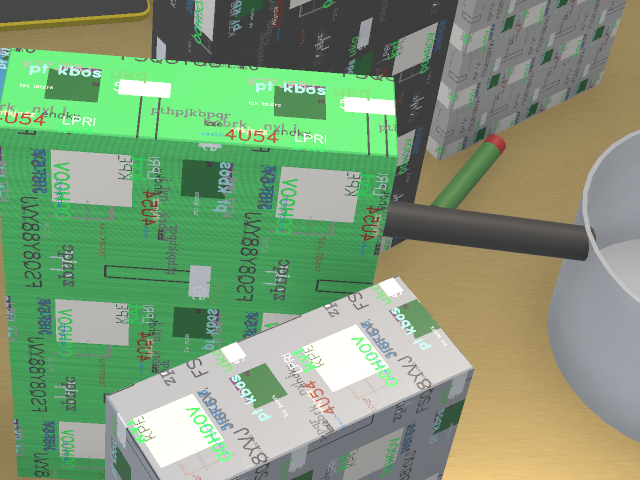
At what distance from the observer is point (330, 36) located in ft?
2.839

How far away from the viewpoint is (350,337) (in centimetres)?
73.5

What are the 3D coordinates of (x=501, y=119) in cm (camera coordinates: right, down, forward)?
(13.7, -9.1, 115.8)

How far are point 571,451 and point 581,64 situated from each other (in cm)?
34.0

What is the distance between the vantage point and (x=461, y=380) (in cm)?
73.3

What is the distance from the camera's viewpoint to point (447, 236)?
0.921 metres

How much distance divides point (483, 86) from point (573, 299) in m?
0.202

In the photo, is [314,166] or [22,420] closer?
[314,166]

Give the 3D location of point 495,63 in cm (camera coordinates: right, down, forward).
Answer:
(12.5, -12.6, 109.9)

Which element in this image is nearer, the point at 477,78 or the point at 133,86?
the point at 133,86

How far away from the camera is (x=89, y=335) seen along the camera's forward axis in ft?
2.689

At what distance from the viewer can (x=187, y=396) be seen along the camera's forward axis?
2.301 feet

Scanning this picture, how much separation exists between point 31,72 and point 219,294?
0.151m

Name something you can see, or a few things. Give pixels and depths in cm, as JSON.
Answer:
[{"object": "marker", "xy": [471, 173], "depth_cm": 111.4}]

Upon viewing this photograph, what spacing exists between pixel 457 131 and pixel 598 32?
13.9cm

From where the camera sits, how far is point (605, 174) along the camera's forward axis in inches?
40.03

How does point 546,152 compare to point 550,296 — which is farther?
point 546,152

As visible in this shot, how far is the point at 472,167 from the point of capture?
111.8 centimetres
